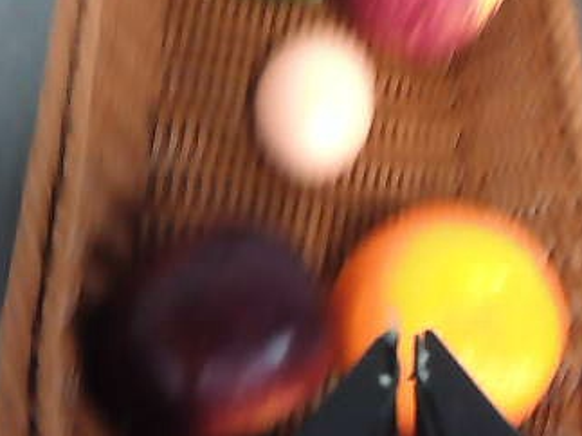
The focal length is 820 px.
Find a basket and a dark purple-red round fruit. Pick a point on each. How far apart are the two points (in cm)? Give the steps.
Basket: at (145, 154), depth ≈ 29.1 cm
Dark purple-red round fruit: at (208, 350), depth ≈ 21.7 cm
Difference in the image plane ≈ 6.7 cm
Depth difference = 29.1 - 21.7 = 7.4 cm
Straight-line distance = √(difference in the image plane² + depth difference²) = √(6.7² + 7.4²) = 10.0 cm
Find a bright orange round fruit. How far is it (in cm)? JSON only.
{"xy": [456, 271], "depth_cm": 25.8}
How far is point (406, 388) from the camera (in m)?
0.115
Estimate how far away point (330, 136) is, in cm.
29.2
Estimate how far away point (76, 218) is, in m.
0.223
